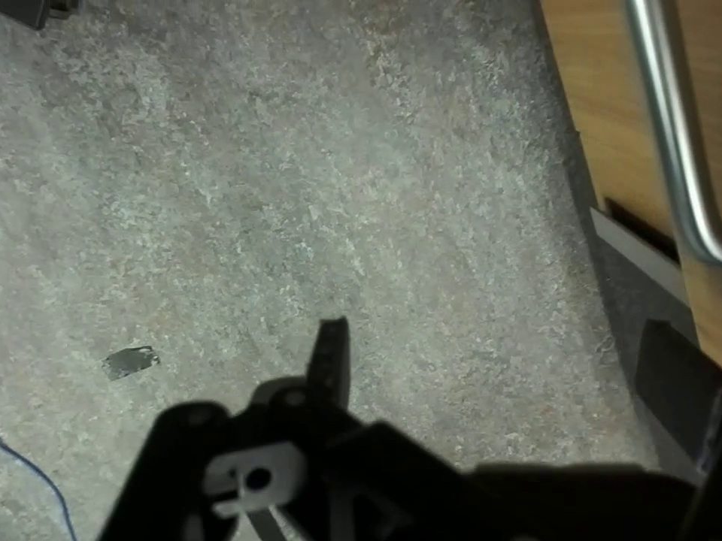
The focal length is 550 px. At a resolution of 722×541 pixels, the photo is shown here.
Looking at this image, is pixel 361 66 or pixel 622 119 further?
pixel 361 66

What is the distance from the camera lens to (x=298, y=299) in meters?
0.963

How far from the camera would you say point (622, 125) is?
23.38 inches

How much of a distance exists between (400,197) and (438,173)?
71 millimetres

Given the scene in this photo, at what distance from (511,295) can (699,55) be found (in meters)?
0.609

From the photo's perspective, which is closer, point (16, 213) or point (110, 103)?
point (110, 103)

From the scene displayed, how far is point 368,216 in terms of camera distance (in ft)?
2.970

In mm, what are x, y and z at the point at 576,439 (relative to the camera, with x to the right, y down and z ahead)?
(439, 344, 1105)

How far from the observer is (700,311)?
21.23 inches

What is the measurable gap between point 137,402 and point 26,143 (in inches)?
18.97

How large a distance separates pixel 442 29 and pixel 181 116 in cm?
40.6

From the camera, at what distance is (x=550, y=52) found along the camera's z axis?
809 millimetres

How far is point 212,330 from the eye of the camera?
985 millimetres

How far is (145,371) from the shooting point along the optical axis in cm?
101.5

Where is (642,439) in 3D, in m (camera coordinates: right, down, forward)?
(0.580, 0.348, 1.111)

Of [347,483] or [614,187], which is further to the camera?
[614,187]

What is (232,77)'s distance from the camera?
817mm

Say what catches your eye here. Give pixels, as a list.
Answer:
- handle (676, 135)
